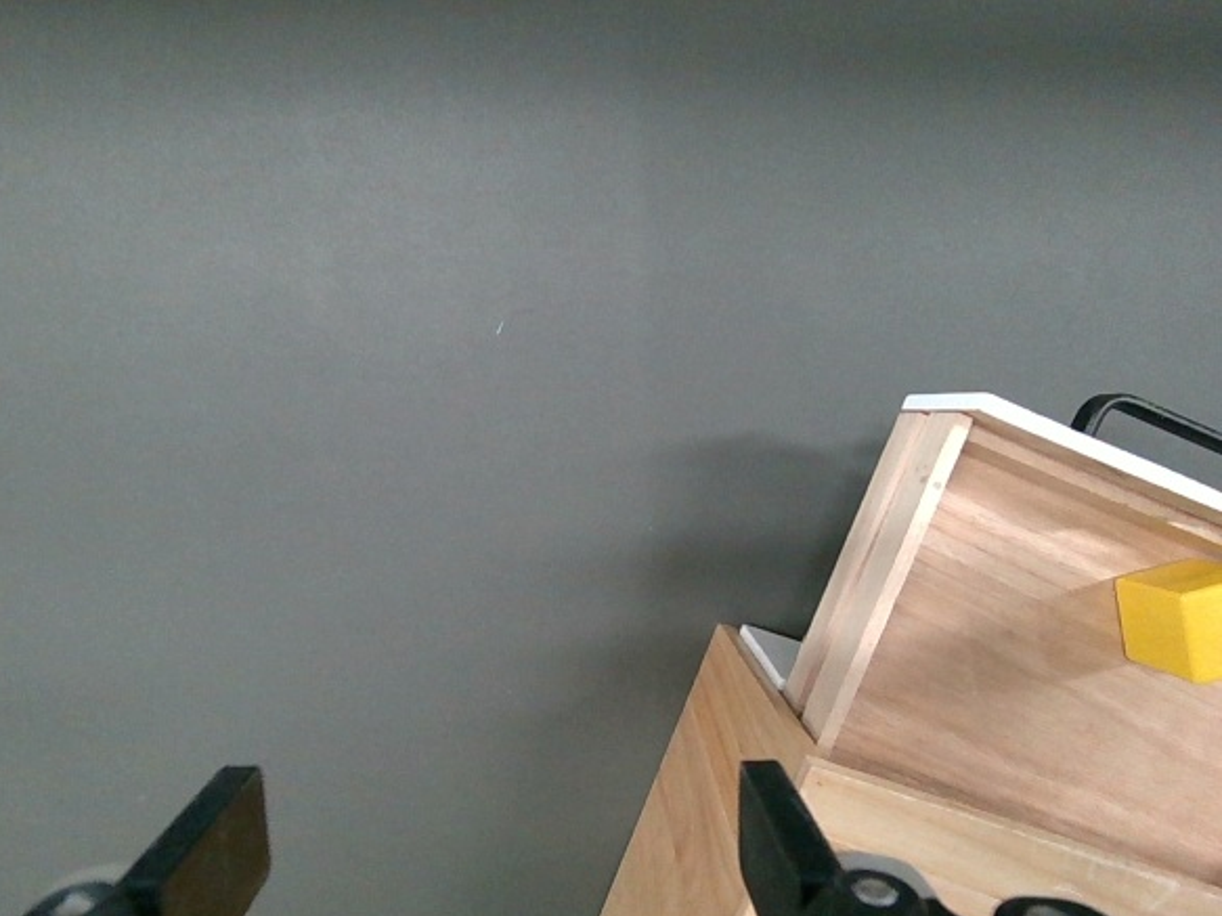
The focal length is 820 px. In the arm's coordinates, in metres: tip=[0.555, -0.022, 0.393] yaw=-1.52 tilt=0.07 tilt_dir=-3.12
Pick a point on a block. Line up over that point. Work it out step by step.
Block: pixel (1168, 621)
Going straight down, the gripper lands at: (544, 509)
Offset right in the picture ≈ 0.332 m
Offset up in the picture ≈ -0.043 m
Picture right, in the arm's axes = (cos(yaw), sin(yaw)) = (cos(-1.52), sin(-1.52)) = (0.051, -0.999)
Picture up, in the arm's axes = (-sin(yaw), cos(yaw)) = (0.999, 0.051)
Move = offset right × picture right + offset up × picture up = 0.332 × (0.051, -0.999) + (-0.043) × (0.999, 0.051) = (-0.026, -0.334) m
New position = tip + move = (0.555, -0.022) + (-0.026, -0.334) = (0.529, -0.356) m
Distance to move = √((-0.026)² + (-0.334)²) = 0.335 m
Lined up already (within 0.02 m)? 0.335 ≥ 0.02, so no
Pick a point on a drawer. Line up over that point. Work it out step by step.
Drawer: pixel (992, 667)
Going straight down, the gripper lands at: (544, 509)
Offset right in the picture ≈ 0.258 m
Offset up in the picture ≈ -0.079 m
Picture right, in the arm's axes = (cos(yaw), sin(yaw)) = (cos(-1.52), sin(-1.52)) = (0.051, -0.999)
Picture up, in the arm's axes = (-sin(yaw), cos(yaw)) = (0.999, 0.051)
Move = offset right × picture right + offset up × picture up = 0.258 × (0.051, -0.999) + (-0.079) × (0.999, 0.051) = (-0.066, -0.262) m
New position = tip + move = (0.555, -0.022) + (-0.066, -0.262) = (0.489, -0.284) m
Distance to move = √((-0.066)² + (-0.262)²) = 0.270 m
Lined up already (within 0.02 m)? 0.270 ≥ 0.02, so no
